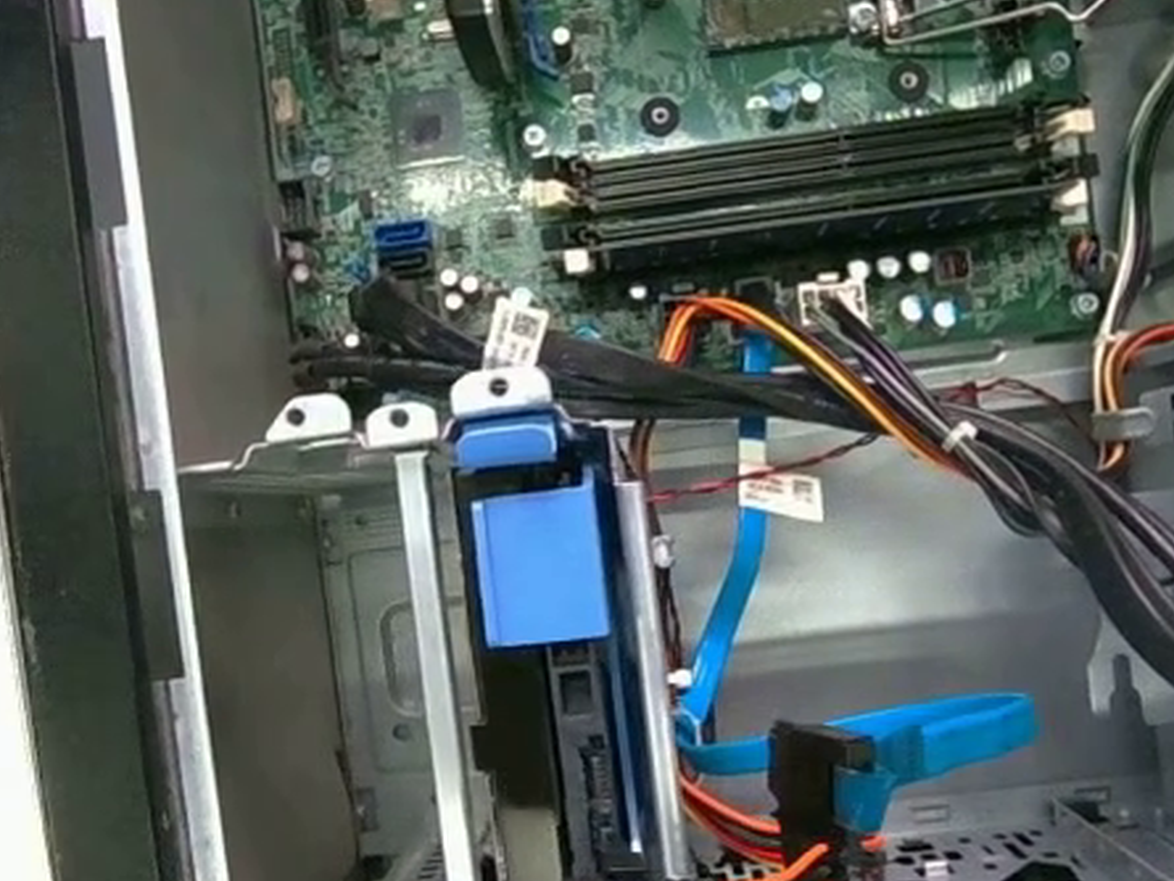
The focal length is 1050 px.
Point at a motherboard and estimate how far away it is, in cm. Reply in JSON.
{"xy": [782, 40], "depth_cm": 31.4}
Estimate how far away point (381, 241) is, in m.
0.32
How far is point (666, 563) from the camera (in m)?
0.26
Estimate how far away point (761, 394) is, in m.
0.26
